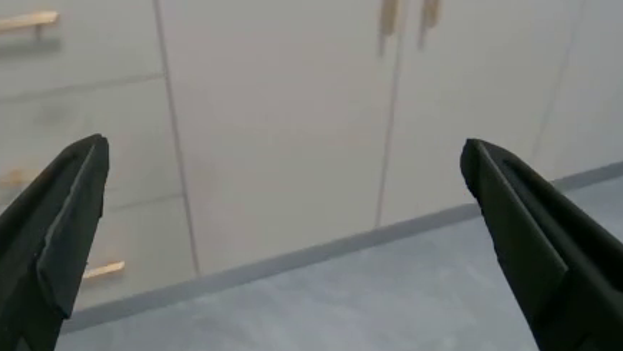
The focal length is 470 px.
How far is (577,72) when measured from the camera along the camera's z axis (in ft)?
3.993

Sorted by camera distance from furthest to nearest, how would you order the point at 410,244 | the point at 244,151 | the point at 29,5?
the point at 410,244 > the point at 244,151 > the point at 29,5

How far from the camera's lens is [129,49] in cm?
69.1

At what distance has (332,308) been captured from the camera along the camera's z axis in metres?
1.038

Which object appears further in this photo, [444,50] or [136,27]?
[444,50]

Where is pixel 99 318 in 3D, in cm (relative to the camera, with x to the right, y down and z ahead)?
(-45.8, 31.0, 96.6)

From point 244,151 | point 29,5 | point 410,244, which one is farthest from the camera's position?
point 410,244

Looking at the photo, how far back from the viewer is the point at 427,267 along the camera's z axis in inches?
45.31

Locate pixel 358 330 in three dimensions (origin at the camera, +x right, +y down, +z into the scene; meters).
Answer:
(0.095, 0.324, 1.005)

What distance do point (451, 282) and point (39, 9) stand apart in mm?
991

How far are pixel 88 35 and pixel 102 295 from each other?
21.82 inches

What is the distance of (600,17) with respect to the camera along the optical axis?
1132 millimetres

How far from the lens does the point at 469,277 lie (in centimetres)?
113.9

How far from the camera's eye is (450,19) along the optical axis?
935mm

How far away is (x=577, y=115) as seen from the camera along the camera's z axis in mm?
1322

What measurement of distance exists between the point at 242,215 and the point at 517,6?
28.01 inches

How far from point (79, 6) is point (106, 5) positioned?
0.124 feet

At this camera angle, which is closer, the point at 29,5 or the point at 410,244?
the point at 29,5

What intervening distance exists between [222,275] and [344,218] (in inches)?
12.79

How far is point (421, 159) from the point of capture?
1.150 metres

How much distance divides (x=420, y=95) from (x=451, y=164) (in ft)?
0.823

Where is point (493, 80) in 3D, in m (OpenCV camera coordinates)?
(0.404, -0.214, 1.099)
